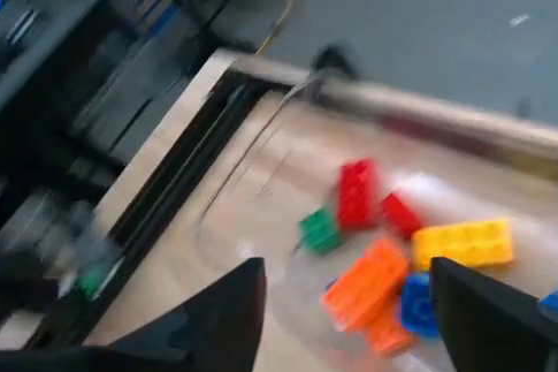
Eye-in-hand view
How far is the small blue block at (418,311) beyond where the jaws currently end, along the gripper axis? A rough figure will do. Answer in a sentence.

That'd be 120 millimetres.

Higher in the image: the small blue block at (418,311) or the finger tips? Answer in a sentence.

The finger tips are higher in the image.

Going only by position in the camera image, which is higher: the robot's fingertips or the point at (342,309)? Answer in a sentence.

In the camera image, the robot's fingertips appear higher than the point at (342,309).

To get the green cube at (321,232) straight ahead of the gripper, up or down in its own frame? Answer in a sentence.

In the end effector's frame, pointing straight at the green cube at (321,232) requires the gripper to move down.

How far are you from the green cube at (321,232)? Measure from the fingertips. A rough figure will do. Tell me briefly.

About 228 millimetres straight-line.

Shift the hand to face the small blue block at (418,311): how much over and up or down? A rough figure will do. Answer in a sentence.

That's 59 millimetres to the right and 101 millimetres down.

